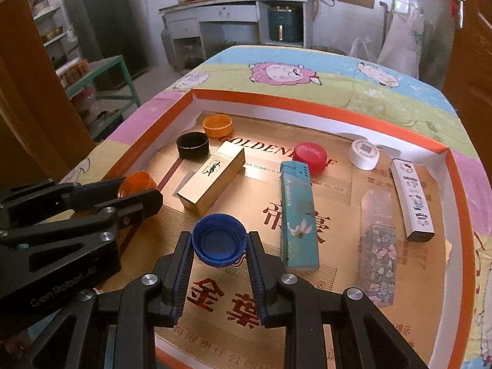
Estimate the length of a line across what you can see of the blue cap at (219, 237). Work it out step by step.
Actual size ≈ 3.1 cm
Opposite edges: (219, 213), (219, 267)
Size in pixels = 267 - 213 = 54 px
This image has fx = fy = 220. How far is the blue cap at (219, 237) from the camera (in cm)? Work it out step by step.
Depth = focal length · actual size / size in pixels = 220 · 3.1 / 54 = 12.6 cm
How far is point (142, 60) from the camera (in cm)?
234.5
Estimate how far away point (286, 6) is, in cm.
111.5
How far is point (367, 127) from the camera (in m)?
0.172
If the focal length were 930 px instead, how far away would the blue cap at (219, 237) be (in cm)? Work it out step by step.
Depth = focal length · actual size / size in pixels = 930 · 3.1 / 54 = 53.4 cm
